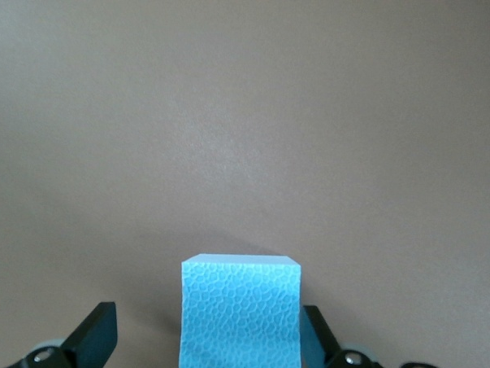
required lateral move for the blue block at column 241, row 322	Right
